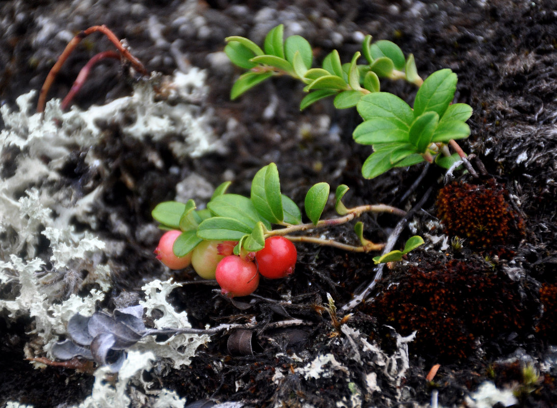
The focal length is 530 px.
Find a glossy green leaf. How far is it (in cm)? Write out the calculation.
Pixel: (236, 209)
Opposite edges: (210, 200), (270, 224)
Span in the image = √((270 − 210)² + (224 − 200)²) = 65 px
True span ≈ 1.2 cm
Depth = focal length × true span ÷ span in the image = 530 × 1.2 ÷ 65 = 9.8 cm
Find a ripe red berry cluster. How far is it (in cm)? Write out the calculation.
Pixel: (232, 263)
Opposite edges: (157, 257), (293, 267)
Span in the image = √((293 − 157)² + (267 − 257)²) = 136 px
True span ≈ 2.5 cm
Depth = focal length × true span ÷ span in the image = 530 × 2.5 ÷ 136 = 9.7 cm
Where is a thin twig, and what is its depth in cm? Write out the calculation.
Pixel: (339, 220)
Opposite edges: (265, 234), (404, 210)
Span in the image = √((404 − 265)² + (234 − 210)²) = 141 px
True span ≈ 2.7 cm
Depth = focal length × true span ÷ span in the image = 530 × 2.7 ÷ 141 = 10.1 cm
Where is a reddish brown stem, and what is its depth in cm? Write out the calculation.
Pixel: (71, 49)
Opposite edges: (39, 94), (119, 41)
Span in the image = √((119 − 39)² + (94 − 41)²) = 96 px
True span ≈ 2.0 cm
Depth = focal length × true span ÷ span in the image = 530 × 2.0 ÷ 96 = 11.0 cm
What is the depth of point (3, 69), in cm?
12.1
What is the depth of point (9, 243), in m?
0.11
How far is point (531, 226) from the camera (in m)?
0.09
